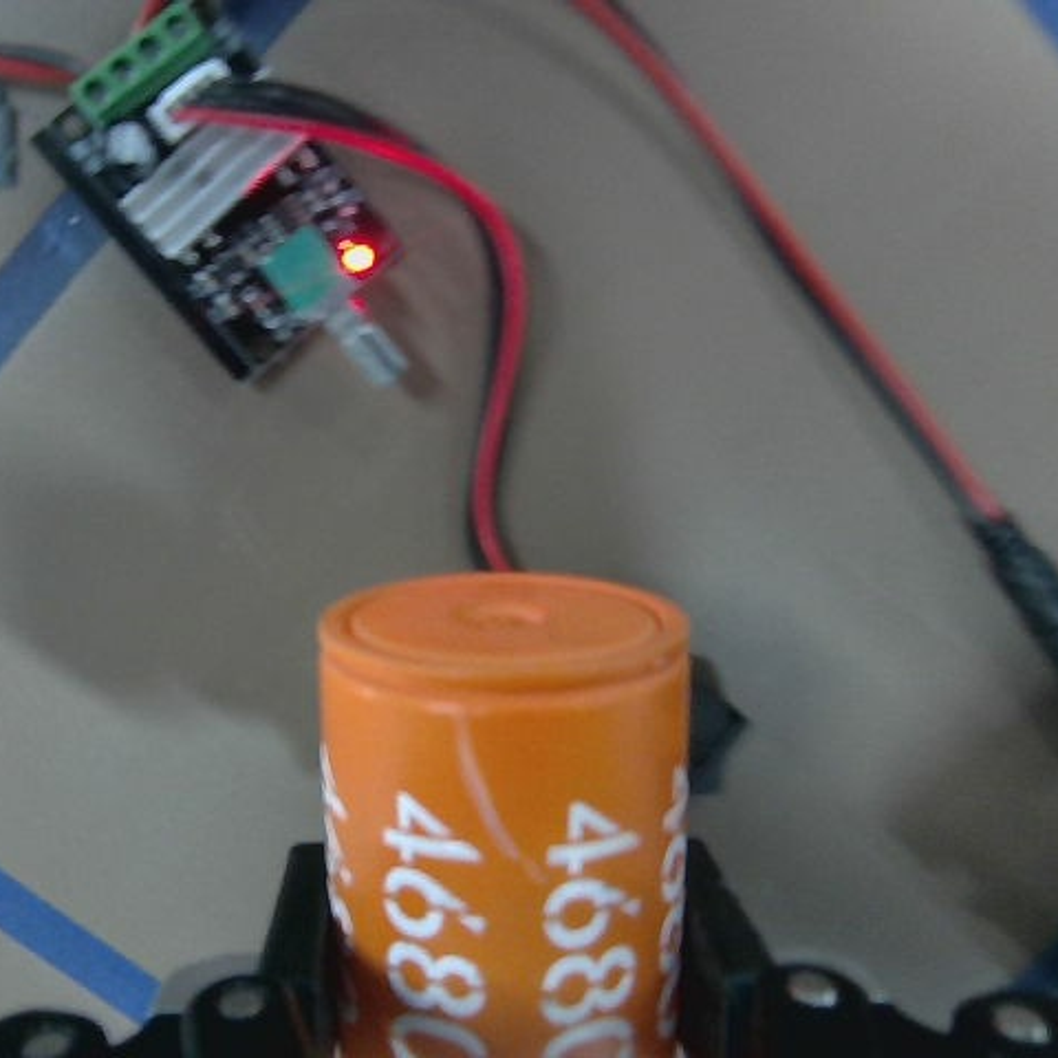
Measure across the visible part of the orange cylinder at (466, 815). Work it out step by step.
Physical size ≈ 4.3 cm
Endpoints: (327, 815), (684, 815)
Apparent size = 684 - 327 = 357 px
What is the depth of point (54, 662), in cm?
18.4
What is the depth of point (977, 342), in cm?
18.4
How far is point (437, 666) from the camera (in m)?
0.112
